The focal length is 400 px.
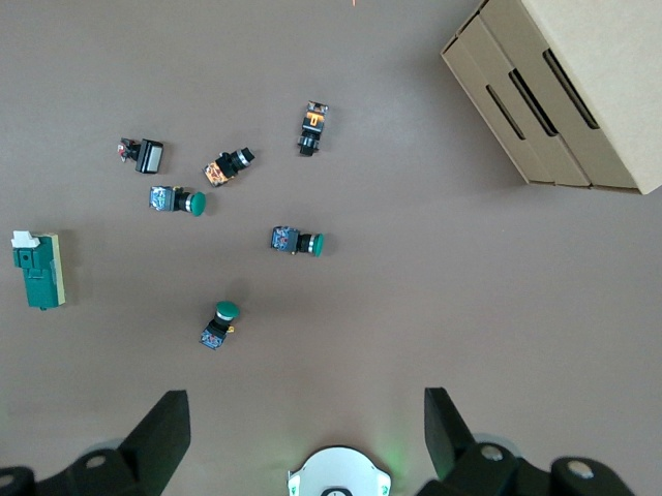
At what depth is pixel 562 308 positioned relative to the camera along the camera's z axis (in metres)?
0.66

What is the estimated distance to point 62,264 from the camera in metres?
0.67

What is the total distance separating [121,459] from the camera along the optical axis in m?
0.11

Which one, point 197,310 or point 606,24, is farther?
point 197,310

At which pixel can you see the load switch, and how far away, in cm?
[40,272], 64.1 cm

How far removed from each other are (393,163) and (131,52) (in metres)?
0.43

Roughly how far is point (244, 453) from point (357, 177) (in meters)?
0.54

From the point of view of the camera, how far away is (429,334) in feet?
2.23

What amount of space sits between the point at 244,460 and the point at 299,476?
0.351 feet

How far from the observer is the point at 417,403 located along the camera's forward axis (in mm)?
707

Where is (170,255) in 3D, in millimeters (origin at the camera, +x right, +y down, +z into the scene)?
(-272, 10, 666)

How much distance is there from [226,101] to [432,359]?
0.54 m

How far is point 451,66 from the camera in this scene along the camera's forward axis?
1.930ft

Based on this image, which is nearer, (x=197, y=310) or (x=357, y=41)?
(x=357, y=41)

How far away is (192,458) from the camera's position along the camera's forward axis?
74.4 centimetres

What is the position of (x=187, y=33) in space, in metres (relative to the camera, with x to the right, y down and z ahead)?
(-0.219, -0.324, 0.595)

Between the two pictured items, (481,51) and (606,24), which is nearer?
(606,24)

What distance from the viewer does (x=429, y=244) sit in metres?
0.65
